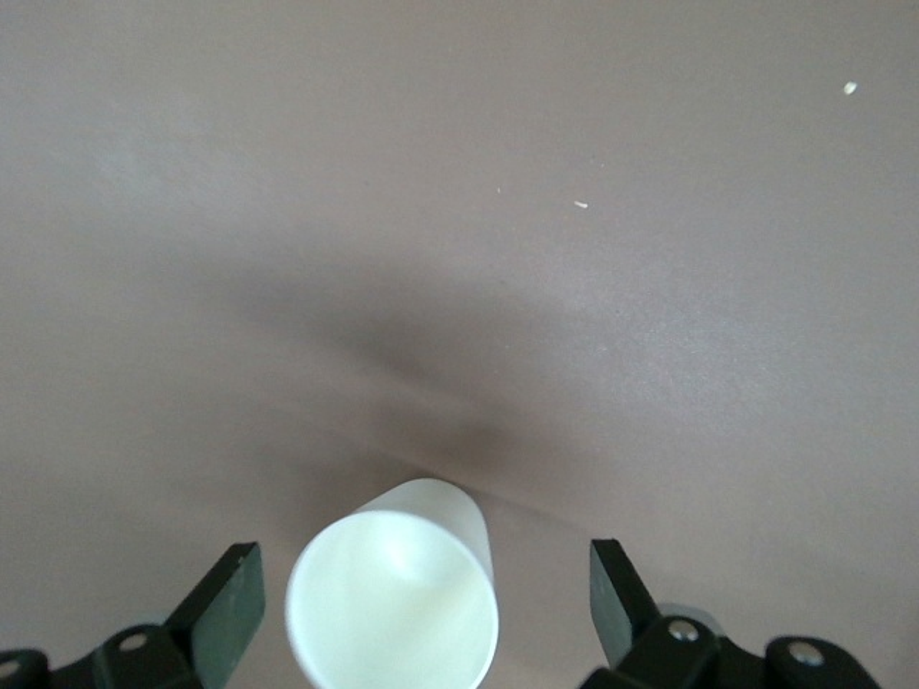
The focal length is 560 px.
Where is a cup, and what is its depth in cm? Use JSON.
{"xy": [391, 592], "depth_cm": 26.3}
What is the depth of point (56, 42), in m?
0.288
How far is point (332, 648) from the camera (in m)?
0.222
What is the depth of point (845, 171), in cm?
24.4
